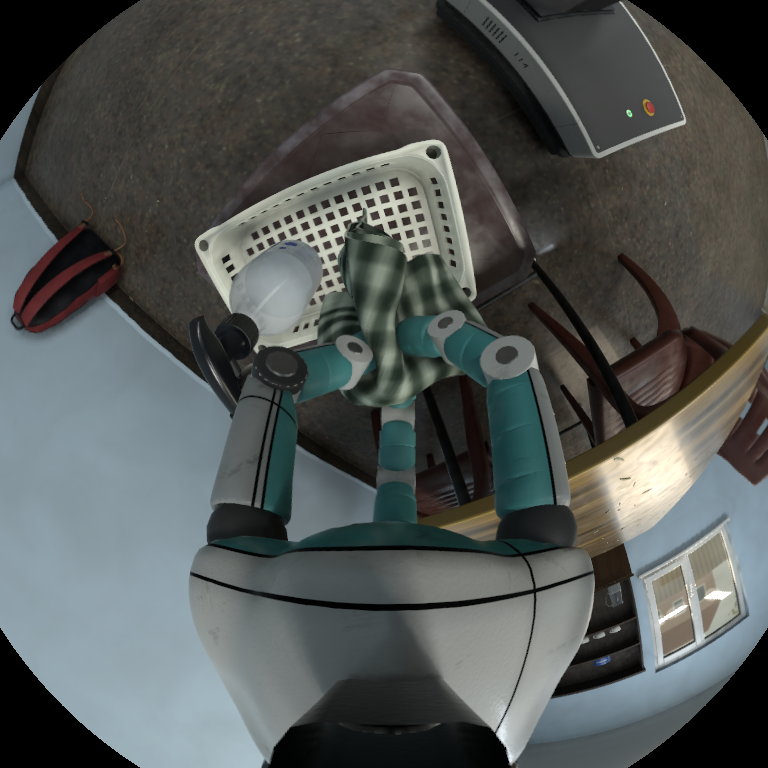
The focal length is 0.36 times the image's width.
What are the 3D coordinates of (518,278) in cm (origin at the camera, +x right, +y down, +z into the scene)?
(18.3, -14.3, 32.3)

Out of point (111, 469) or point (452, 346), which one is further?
point (111, 469)

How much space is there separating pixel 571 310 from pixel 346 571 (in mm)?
677

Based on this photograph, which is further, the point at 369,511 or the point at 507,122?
the point at 369,511

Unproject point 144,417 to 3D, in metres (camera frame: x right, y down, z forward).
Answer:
(-0.869, 0.122, 0.722)

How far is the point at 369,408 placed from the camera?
1228mm

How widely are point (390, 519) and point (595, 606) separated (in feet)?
9.899

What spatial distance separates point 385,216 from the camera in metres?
0.278

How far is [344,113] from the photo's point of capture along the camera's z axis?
0.192m

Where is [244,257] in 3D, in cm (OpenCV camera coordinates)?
(-18.5, -16.8, 30.4)

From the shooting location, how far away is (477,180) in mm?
243

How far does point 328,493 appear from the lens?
4.273ft

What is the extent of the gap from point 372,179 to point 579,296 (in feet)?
3.131

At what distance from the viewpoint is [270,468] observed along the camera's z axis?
2.22 inches

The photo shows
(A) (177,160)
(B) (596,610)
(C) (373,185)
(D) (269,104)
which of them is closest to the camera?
(C) (373,185)

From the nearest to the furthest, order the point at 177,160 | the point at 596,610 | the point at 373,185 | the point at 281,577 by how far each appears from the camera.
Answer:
1. the point at 281,577
2. the point at 373,185
3. the point at 177,160
4. the point at 596,610

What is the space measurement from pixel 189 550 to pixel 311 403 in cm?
81.1

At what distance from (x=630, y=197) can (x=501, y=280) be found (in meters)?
0.911

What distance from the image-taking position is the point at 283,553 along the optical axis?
0.107 feet

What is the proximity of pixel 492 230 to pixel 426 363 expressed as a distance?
0.271 metres

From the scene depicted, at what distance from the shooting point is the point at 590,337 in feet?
1.445

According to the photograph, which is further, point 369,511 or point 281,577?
point 369,511

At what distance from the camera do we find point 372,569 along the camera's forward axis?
0.024 m
